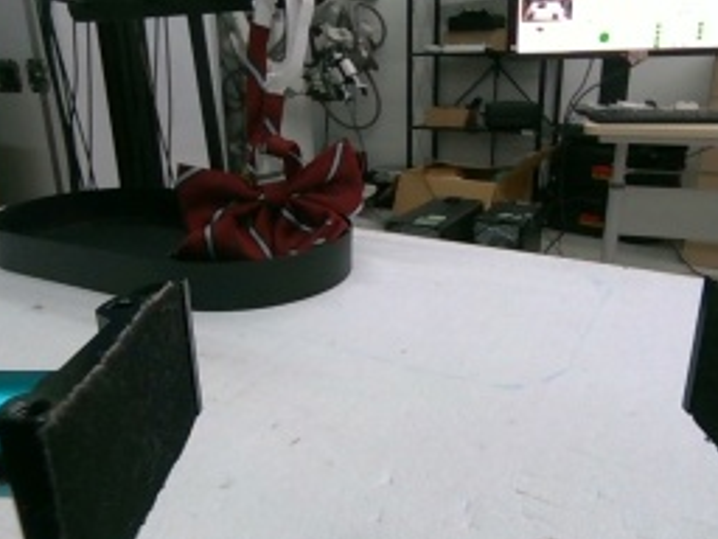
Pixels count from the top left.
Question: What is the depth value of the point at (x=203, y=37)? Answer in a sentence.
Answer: Its depth is about 0.47 m.

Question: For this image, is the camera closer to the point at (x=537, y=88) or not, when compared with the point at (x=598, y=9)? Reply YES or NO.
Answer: NO

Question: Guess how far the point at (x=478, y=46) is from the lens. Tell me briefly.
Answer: Estimated at 3.11 m.

